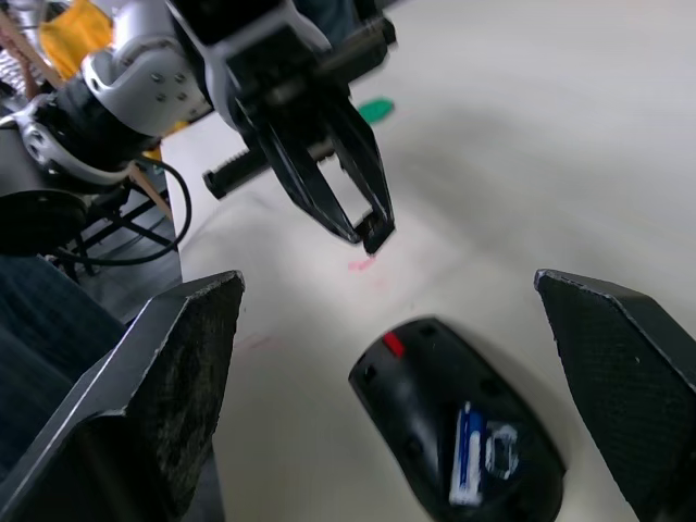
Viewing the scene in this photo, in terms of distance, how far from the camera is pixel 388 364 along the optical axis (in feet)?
0.651

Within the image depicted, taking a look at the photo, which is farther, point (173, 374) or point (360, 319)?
point (360, 319)

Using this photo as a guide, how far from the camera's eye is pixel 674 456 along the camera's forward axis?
6.0cm

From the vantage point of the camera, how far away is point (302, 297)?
291mm

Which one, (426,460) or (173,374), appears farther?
(426,460)

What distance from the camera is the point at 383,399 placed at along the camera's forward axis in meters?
0.190

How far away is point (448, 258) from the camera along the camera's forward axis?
0.265 meters

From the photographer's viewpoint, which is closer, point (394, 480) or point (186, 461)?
point (186, 461)

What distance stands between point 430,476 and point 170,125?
9.74 inches

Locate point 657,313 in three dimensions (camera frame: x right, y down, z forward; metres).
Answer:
(0.052, 0.009, 0.070)

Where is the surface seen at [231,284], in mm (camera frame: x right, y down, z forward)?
(-27, 6, 97)

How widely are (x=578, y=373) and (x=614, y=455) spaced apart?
0.65 inches

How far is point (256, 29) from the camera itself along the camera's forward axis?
0.185 meters

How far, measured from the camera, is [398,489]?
185mm

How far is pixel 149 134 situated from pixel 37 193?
77 mm

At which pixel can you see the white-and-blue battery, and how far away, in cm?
(468, 452), 16.0 cm

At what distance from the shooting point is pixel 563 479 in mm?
163

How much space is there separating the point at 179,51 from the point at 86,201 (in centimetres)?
13.1
